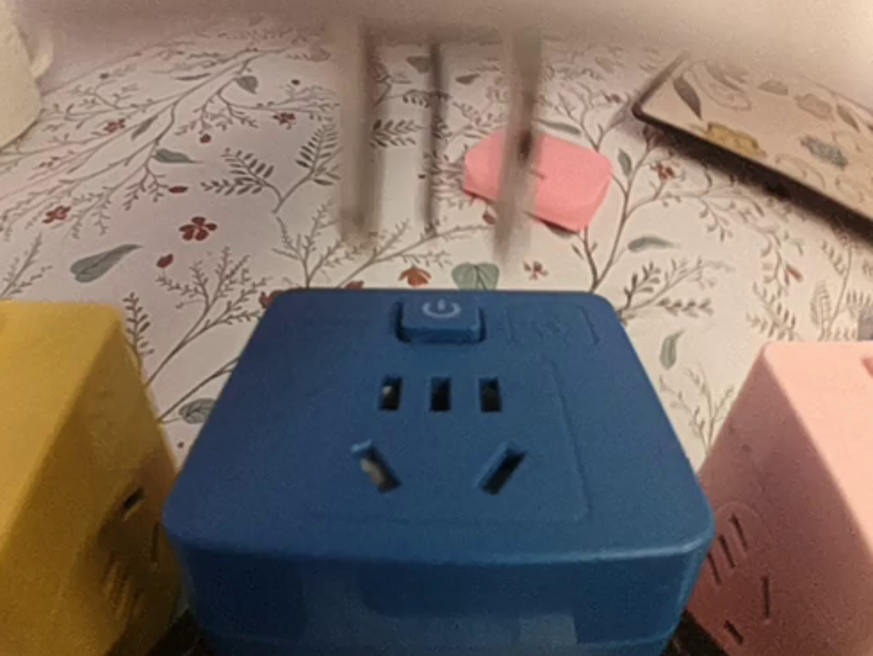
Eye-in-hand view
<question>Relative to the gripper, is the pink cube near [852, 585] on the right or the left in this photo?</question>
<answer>right</answer>
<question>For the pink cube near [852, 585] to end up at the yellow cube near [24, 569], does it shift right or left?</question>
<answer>left</answer>
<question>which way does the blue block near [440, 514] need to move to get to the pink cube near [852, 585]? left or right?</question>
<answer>right</answer>
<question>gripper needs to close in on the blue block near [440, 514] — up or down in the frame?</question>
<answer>up</answer>
